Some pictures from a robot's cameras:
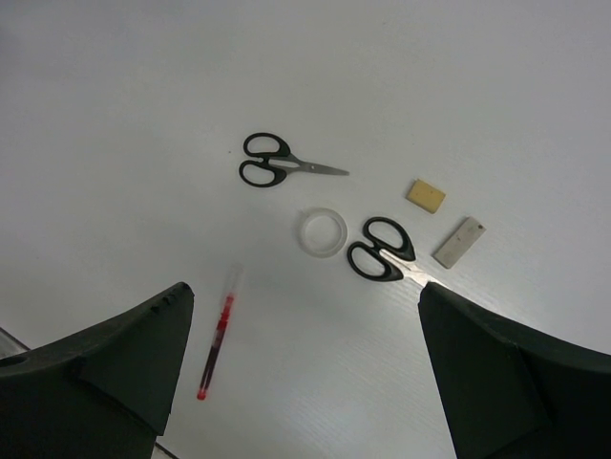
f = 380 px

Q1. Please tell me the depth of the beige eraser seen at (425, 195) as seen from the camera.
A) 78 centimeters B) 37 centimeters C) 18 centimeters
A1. B)

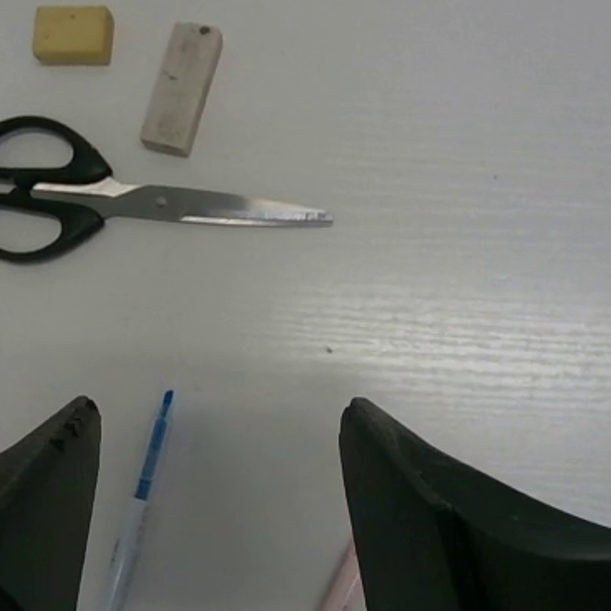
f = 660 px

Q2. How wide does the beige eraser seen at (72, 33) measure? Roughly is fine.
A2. 3 centimeters

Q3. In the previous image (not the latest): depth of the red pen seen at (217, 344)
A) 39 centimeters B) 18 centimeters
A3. A)

